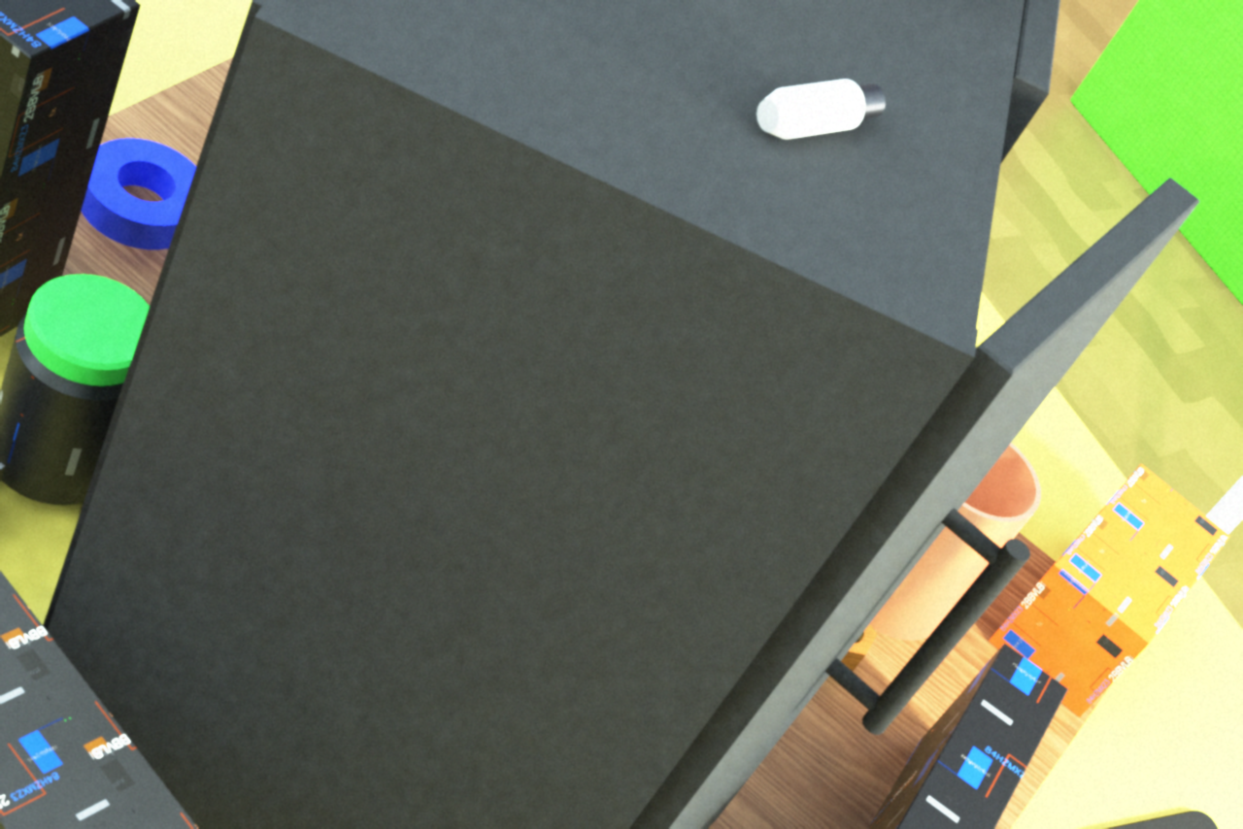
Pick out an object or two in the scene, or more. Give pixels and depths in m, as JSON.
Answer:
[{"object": "plug", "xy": [819, 108], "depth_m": 0.682}, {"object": "box", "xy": [1113, 588], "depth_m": 1.169}]

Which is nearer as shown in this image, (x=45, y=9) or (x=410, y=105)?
(x=410, y=105)

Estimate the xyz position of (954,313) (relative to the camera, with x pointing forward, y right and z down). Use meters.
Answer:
(0.662, 0.103, -0.031)

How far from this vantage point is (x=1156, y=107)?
9.012 ft

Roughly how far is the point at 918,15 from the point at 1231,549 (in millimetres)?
1706

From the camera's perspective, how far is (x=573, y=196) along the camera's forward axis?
643mm

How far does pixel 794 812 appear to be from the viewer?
3.534ft

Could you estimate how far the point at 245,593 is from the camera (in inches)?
31.29

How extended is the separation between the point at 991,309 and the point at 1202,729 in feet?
1.082

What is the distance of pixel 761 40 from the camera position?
72.3cm

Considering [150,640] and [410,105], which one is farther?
[150,640]

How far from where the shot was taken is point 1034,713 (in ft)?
3.461

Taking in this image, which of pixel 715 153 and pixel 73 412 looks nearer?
pixel 715 153

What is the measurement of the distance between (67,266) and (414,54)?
0.541 meters

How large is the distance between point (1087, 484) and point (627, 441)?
703 mm

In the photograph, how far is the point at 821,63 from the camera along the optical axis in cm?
72.7

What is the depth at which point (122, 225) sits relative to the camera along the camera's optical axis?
1.149 metres

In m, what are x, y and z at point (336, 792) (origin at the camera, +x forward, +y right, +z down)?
(0.863, -0.115, 0.153)
